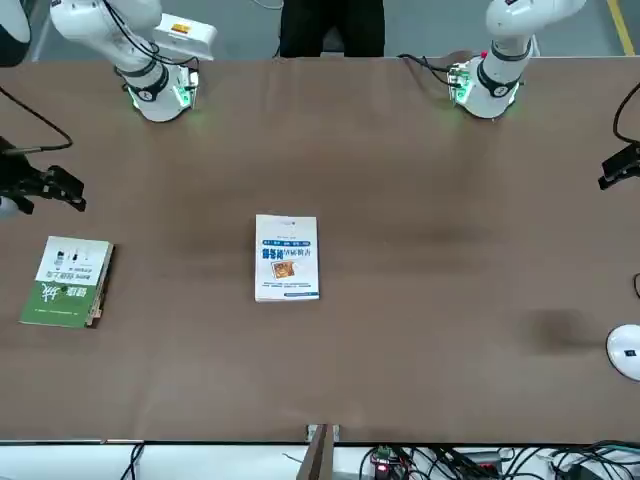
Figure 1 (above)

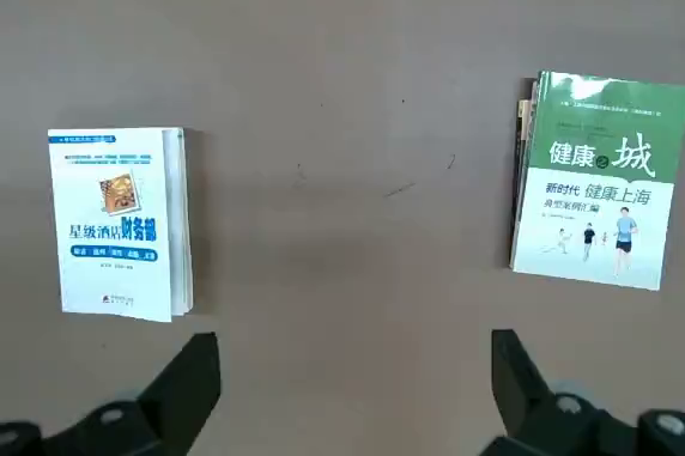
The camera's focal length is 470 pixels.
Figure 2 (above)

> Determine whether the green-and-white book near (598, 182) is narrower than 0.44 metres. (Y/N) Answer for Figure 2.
Y.
